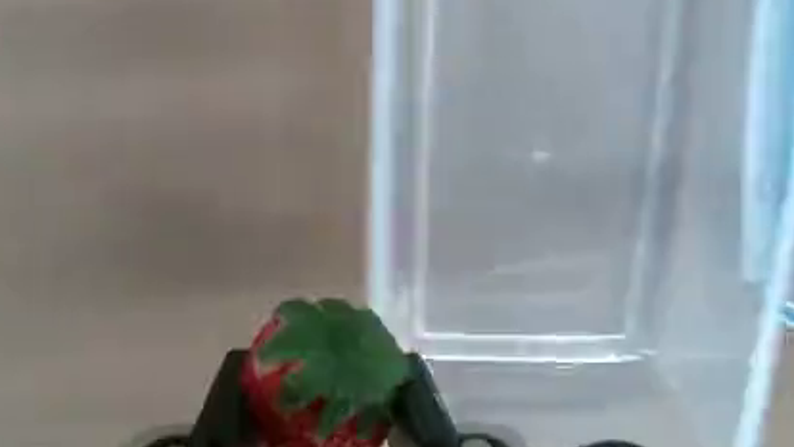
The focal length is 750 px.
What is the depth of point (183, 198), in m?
0.287
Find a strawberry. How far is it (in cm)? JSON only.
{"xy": [325, 386], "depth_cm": 13.2}
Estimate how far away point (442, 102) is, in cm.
27.7
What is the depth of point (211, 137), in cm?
28.1
